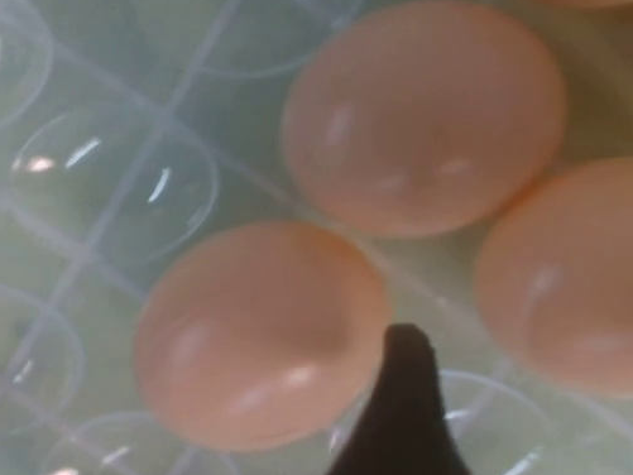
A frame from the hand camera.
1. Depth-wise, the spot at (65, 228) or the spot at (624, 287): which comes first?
The spot at (624, 287), it seems.
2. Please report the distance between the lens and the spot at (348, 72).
13.8 cm from the camera.
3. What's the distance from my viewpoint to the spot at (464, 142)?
The camera is 13.2 cm from the spot at (464, 142).
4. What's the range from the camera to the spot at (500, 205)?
Close to 13.9 cm.
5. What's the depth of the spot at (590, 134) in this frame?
I'd say 16.1 cm.
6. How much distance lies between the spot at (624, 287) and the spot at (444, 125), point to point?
It's about 4.0 cm.
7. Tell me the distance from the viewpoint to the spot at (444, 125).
I'd say 13.2 cm.
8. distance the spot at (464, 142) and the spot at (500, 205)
Somewhere around 1.5 cm.
